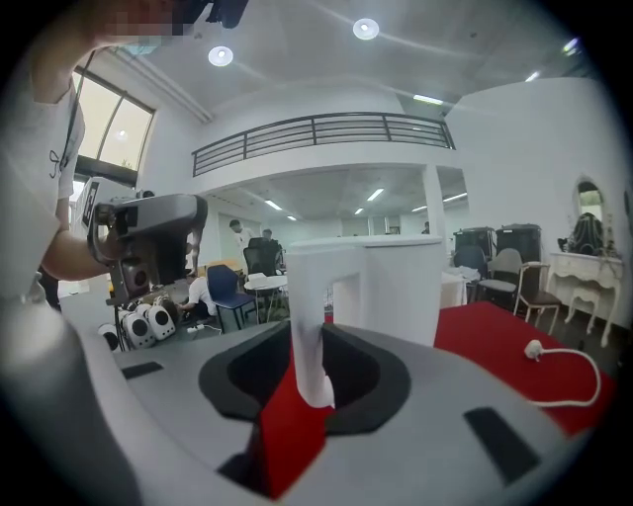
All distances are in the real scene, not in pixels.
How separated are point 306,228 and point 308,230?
113 millimetres

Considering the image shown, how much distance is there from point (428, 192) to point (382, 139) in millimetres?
1393

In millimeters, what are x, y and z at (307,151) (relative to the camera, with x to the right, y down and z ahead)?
(-48, -1879, 2501)

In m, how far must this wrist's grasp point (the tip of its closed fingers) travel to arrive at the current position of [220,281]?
2.01

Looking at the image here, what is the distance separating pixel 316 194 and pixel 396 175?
2.24 meters

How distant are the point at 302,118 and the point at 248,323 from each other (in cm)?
394.9

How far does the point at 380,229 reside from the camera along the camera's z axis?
5.85 meters

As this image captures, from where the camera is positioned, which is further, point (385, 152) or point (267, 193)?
point (267, 193)

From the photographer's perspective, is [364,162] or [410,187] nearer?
[364,162]

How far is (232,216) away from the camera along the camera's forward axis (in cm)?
486.8

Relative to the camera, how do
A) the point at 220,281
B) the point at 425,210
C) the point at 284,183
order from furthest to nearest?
the point at 425,210
the point at 284,183
the point at 220,281

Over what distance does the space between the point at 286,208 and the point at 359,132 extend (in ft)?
11.52

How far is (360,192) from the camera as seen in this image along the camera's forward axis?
4274mm

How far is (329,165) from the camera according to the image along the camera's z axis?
2487 mm

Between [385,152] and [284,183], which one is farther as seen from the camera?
[284,183]

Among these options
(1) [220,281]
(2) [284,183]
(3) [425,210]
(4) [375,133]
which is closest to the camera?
(1) [220,281]

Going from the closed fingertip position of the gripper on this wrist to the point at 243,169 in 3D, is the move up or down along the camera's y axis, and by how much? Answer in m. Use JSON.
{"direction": "up", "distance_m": 1.744}

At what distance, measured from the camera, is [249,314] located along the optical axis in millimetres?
2198

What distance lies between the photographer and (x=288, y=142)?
263.9 cm

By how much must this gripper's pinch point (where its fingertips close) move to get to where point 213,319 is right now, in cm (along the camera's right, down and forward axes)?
(-143.6, 96.8, 179.1)

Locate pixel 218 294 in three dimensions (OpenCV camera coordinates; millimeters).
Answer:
(-1129, 525, 1643)

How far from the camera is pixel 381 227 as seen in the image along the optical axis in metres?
5.82

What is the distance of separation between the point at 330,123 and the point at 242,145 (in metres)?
1.95

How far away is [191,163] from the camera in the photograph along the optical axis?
2.92 metres

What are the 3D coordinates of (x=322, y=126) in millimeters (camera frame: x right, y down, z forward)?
(269, -2531, 2509)

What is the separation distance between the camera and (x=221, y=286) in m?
1.72

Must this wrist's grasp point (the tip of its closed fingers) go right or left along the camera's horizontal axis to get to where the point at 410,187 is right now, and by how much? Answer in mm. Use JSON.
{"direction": "right", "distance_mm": 3032}
